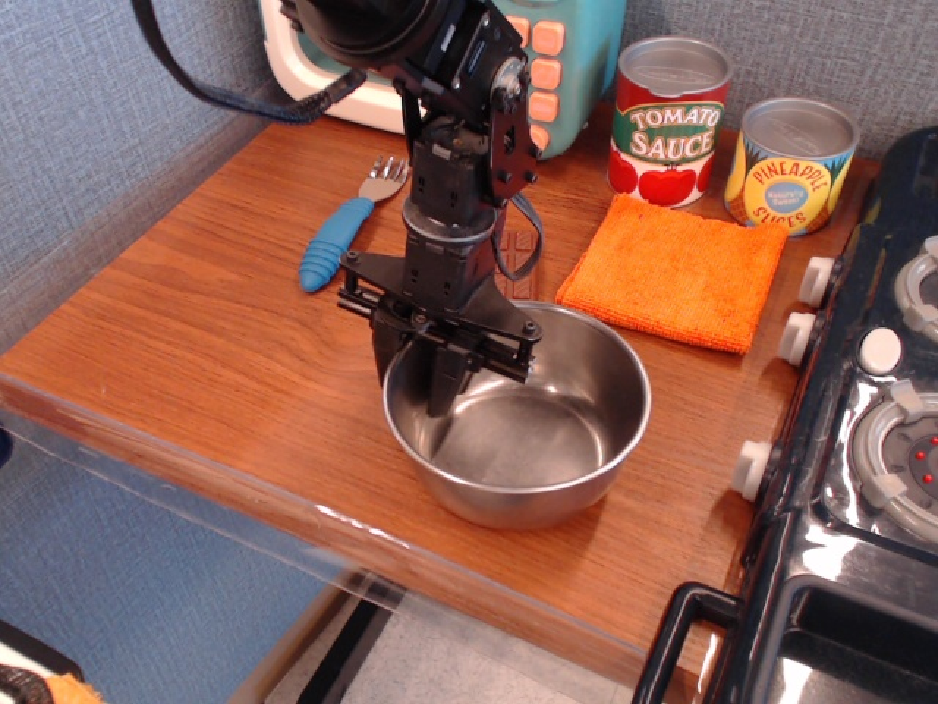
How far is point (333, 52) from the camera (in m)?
0.27
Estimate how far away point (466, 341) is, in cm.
40.8
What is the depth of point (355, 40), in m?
0.26
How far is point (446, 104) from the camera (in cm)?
31.5
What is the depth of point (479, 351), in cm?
40.4
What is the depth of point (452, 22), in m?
0.29
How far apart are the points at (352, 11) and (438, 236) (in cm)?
13.4
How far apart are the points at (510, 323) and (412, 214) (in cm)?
6.7
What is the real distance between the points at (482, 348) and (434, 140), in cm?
9.9
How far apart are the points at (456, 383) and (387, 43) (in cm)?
19.3
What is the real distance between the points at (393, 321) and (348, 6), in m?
0.20
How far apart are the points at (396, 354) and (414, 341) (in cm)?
2.0
